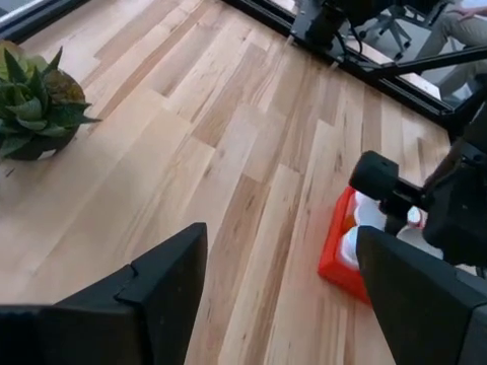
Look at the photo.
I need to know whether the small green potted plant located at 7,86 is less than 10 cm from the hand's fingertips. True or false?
false
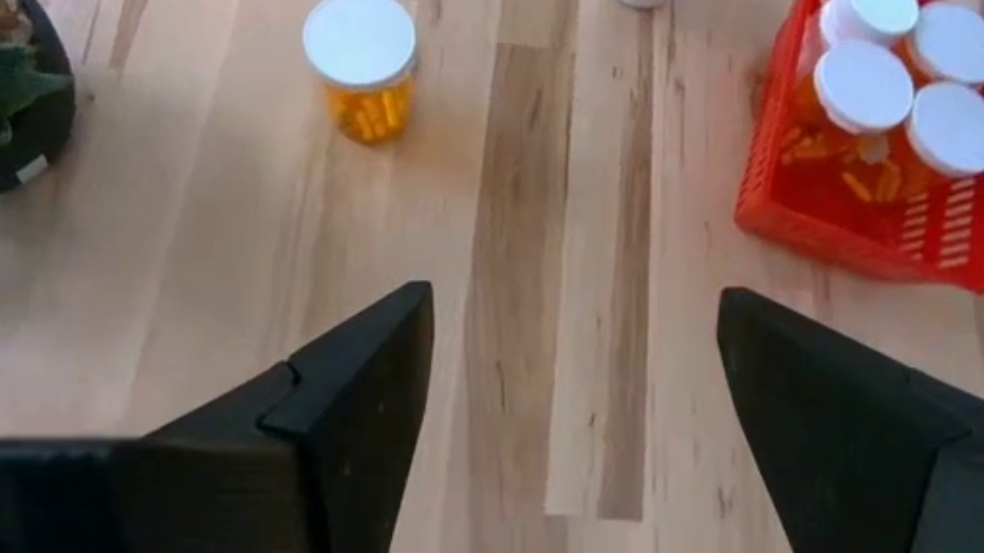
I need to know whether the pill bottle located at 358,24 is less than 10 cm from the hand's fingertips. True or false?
false
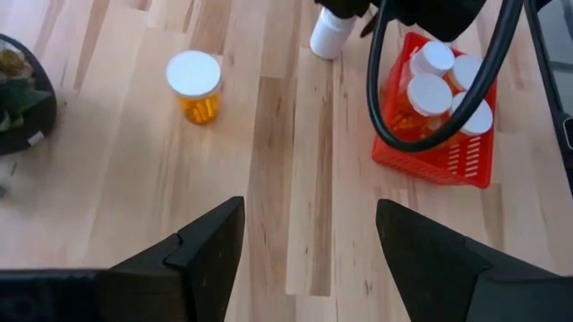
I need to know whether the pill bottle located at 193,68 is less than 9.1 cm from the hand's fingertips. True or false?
false
